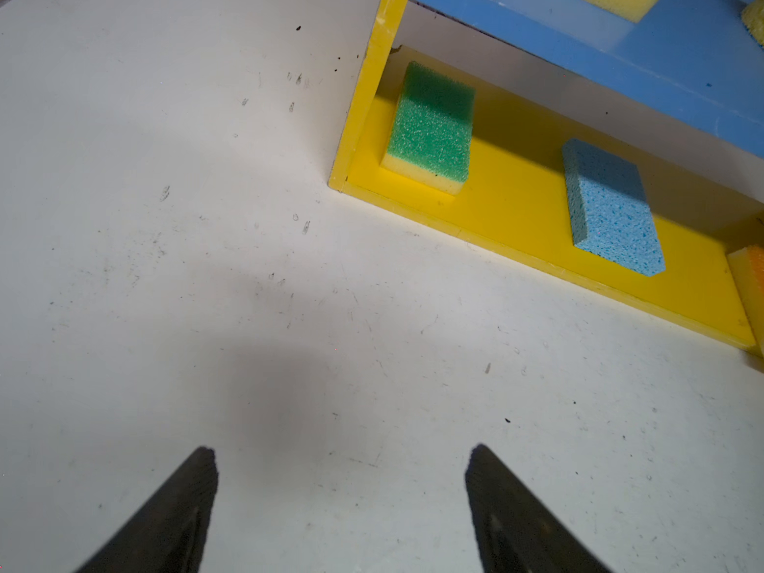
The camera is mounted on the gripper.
Sideways distance, fingertips to the yellow sponge @ <627, 7>? -> right 5.5 inches
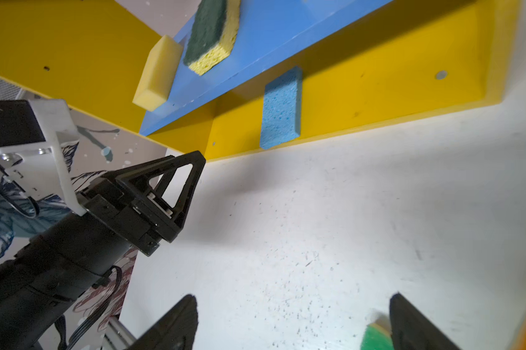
Sideways distance, fingertips to the green sponge @ <211, 39>? -> left 3.3 inches
